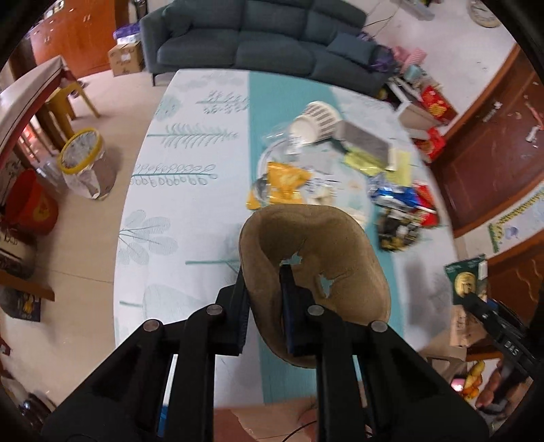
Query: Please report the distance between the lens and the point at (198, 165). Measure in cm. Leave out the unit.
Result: 32.0
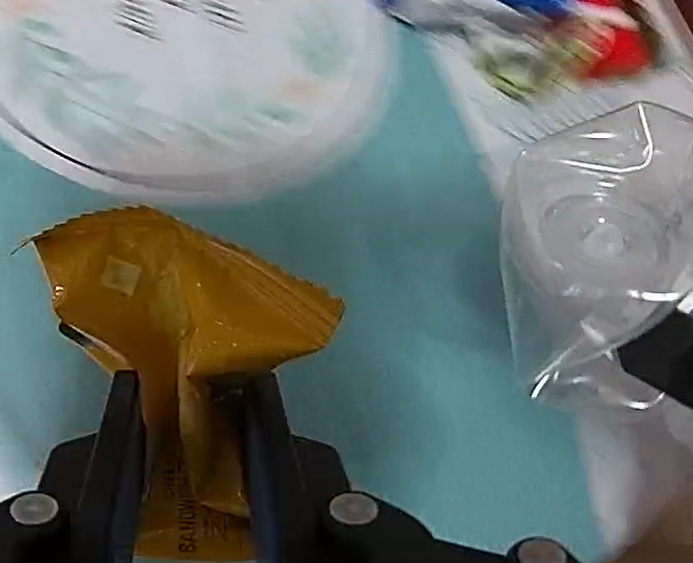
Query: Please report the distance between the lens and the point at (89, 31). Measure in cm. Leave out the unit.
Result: 23.7
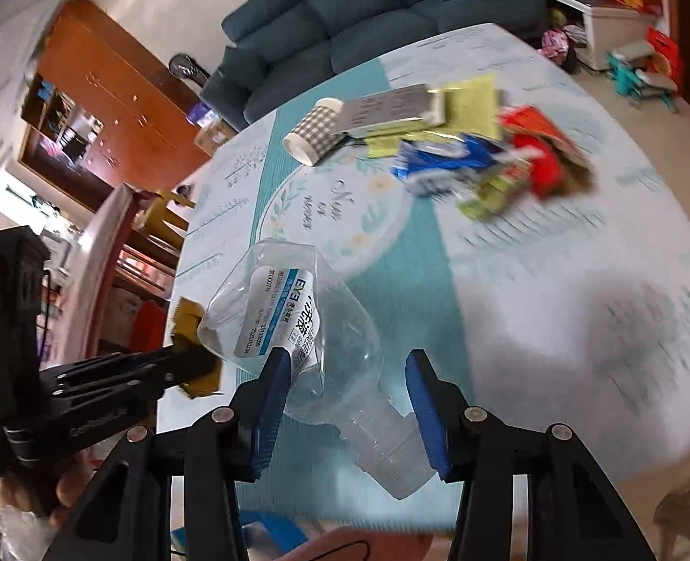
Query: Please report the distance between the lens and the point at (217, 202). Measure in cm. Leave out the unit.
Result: 48.9
